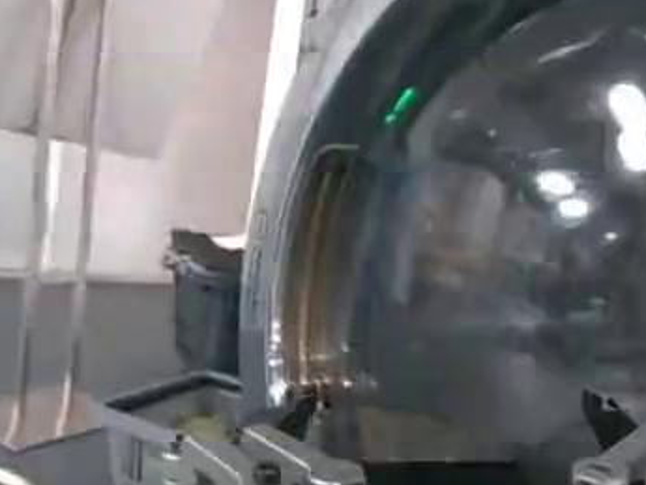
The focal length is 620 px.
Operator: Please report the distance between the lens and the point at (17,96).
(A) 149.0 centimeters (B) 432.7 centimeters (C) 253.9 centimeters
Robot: A
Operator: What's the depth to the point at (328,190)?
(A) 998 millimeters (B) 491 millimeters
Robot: B
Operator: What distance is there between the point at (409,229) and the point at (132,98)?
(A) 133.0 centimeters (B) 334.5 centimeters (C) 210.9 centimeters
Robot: A
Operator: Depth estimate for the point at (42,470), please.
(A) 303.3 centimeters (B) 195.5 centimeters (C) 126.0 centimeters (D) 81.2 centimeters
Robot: C
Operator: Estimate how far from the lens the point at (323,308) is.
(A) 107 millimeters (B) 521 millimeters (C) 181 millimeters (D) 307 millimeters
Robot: B
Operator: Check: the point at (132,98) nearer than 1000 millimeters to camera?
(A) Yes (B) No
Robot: B
